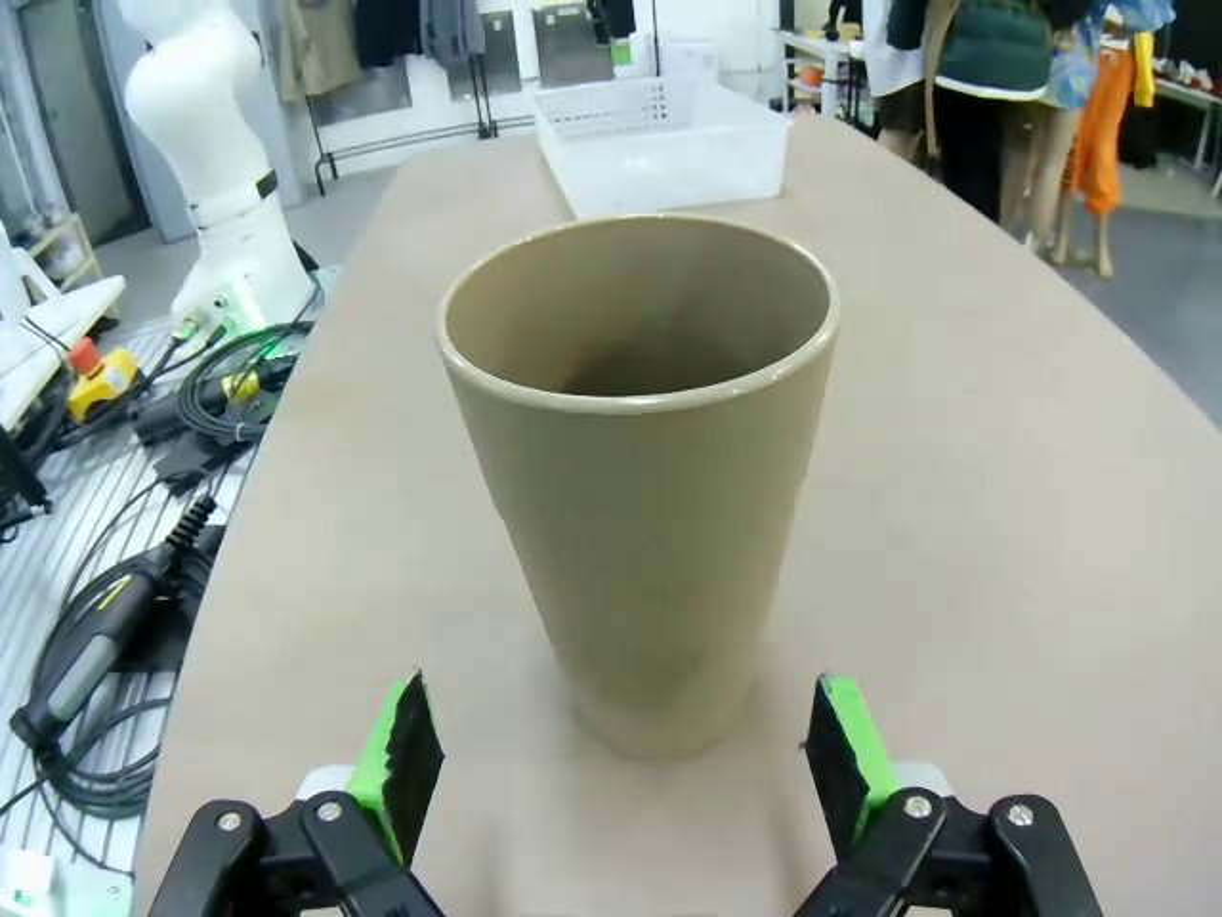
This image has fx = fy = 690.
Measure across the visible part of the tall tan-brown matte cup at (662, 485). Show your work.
Physical size ~ 7.2 cm
Opposite edges: (475, 446), (791, 512)
Size in pixels = sqrt((791 - 475)**2 + (512 - 446)**2) = 323 px
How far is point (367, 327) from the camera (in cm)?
47.1
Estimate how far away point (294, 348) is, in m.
0.719
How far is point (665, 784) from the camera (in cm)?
21.9
